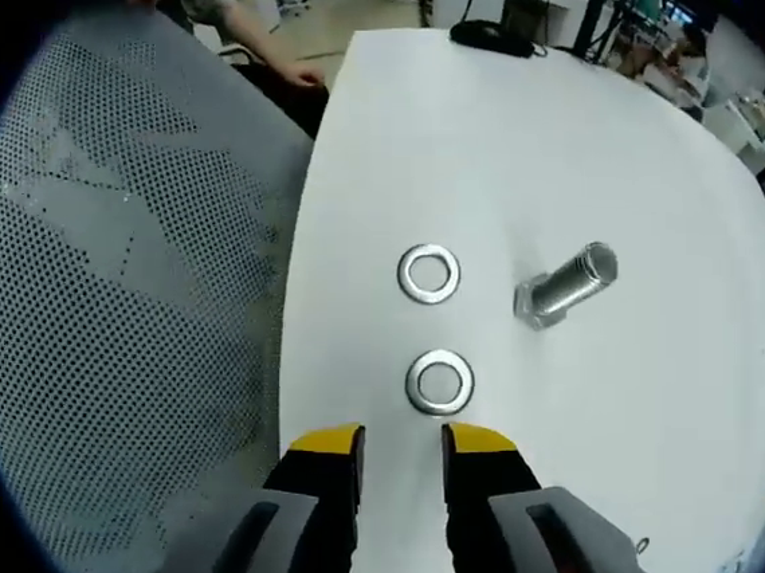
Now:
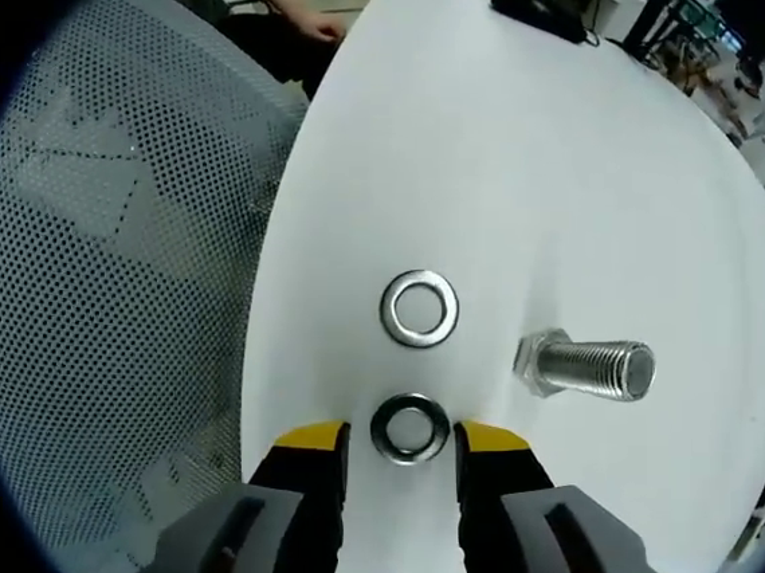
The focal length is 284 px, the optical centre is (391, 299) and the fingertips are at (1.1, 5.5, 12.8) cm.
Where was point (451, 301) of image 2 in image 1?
[453, 264]
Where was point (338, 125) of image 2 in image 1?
[343, 146]
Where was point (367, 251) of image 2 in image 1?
[380, 234]
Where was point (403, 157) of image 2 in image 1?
[398, 163]
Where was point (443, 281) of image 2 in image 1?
[444, 250]
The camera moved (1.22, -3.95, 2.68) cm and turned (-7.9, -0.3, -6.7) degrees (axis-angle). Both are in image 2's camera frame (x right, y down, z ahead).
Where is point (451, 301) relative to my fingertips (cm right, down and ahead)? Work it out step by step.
Match in image 1: (453, 264)
Lens distortion: small
Without the rotation = (453, 264) rotated by (7.9, 0.3, 6.7) degrees = (462, 231)
Parallax in y = 231 - 301 = -70 px
Pixels from centre = 231 - 299 = -68 px
Depth = (focal length × move down - pixels from centre × move ahead) / parallax = (284 × (-3.95) - (-68) × 2.68) / (-70) = (-1121.8 - (-182.24)) / (-70) = -939.56 / (-70) = 13.4 cm
Right of the camera = (x - centre x) × depth / focal length = (451 - 391) × 13.4 / 284 = 2.8 cm
Down from the camera = (y - centre y) × depth / focal length = (301 - 299) × 13.4 / 284 = 0.1 cm
From the fingertips = (right, down, depth) - fingertips = (2.8, 0.1, 13.4) - (1.1, 5.5, 12.8) = (1.7, -5.4, 0.6) cm
Would the fingertips close on that exact spot? no
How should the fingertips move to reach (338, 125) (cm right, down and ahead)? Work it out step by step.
Match in image 1: (343, 146)
Lens distortion: large, but it has little effect on this depth
Without the rotation = (343, 146) rotated by (7.9, 0.3, 6.7) degrees = (362, 86)
Parallax in y = 86 - 125 = -39 px
Pixels from centre = 86 - 299 = -213 px
Depth = (focal length × move down - pixels from centre × move ahead) / parallax = (284 × (-3.95) - (-213) × 2.68) / (-39) = (-1121.8 - (-570.84)) / (-39) = -550.96 / (-39) = 14.1 cm
Right of the camera ≈ -3.1 cm
Down from the camera ≈ -10.2 cm
From the fingertips = (right, down, depth) - fingertips = (-3.1, -10.2, 14.1) - (1.1, 5.5, 12.8) = (-4.2, -15.7, 1.3) cm
Would the fingertips close on that exact spot? no
